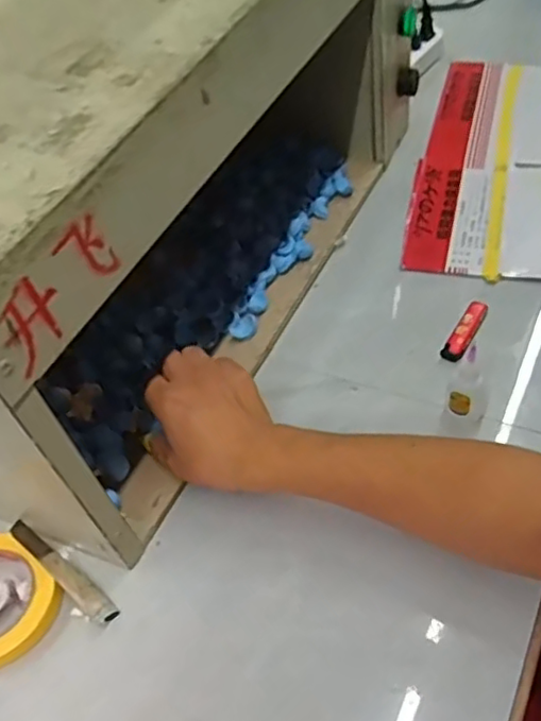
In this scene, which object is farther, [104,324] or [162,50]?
[104,324]

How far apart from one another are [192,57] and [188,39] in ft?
0.070

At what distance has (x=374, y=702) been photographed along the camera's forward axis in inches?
17.31

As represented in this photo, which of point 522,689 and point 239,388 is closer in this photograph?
point 522,689

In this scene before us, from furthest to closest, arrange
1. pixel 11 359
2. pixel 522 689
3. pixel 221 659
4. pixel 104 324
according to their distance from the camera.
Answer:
1. pixel 104 324
2. pixel 221 659
3. pixel 522 689
4. pixel 11 359

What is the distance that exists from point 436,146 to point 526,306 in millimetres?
282

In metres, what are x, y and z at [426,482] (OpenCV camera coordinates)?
(0.106, 0.083, 0.439)

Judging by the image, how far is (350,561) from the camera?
1.695 feet

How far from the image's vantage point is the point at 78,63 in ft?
1.630

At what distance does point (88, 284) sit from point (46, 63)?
16.4 centimetres

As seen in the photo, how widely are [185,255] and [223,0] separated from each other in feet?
0.907

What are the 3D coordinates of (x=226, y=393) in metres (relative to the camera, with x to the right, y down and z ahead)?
(-0.033, 0.029, 0.550)

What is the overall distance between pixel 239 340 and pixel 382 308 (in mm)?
152

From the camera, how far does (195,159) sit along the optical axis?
1.620 feet

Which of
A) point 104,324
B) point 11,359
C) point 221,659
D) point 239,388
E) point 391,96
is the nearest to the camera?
point 11,359

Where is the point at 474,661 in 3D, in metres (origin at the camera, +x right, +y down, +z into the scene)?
(0.148, 0.219, 0.447)

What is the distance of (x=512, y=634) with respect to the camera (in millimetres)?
452

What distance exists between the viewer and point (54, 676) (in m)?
0.488

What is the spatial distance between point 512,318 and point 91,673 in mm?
493

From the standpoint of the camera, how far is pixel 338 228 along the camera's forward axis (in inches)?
30.55

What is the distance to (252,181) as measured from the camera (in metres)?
0.824

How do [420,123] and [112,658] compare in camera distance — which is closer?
[112,658]

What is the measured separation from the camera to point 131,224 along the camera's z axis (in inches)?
17.80
